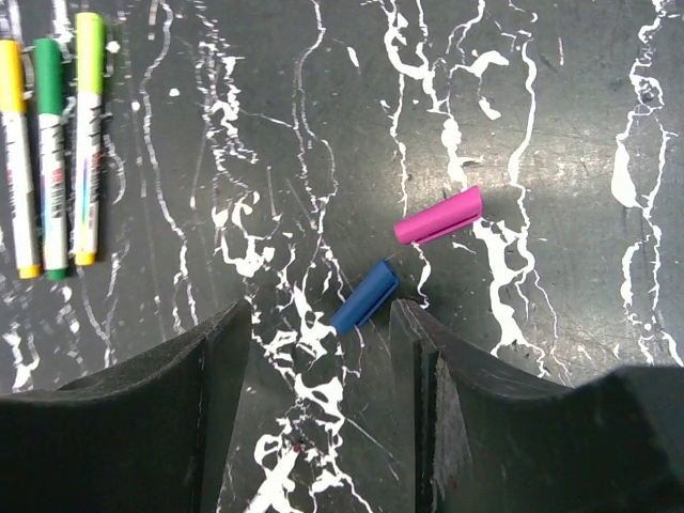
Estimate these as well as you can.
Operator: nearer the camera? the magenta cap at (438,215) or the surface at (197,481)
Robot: That's the surface at (197,481).
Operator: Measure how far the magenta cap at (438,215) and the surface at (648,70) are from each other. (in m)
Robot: Just about 0.102m.
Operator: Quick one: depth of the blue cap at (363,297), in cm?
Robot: Depth: 20.4cm.
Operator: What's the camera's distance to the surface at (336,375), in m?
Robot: The depth is 0.223m.
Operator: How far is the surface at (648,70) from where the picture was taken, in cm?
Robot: That's 17.0cm.
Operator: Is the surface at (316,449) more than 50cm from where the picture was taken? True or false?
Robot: false
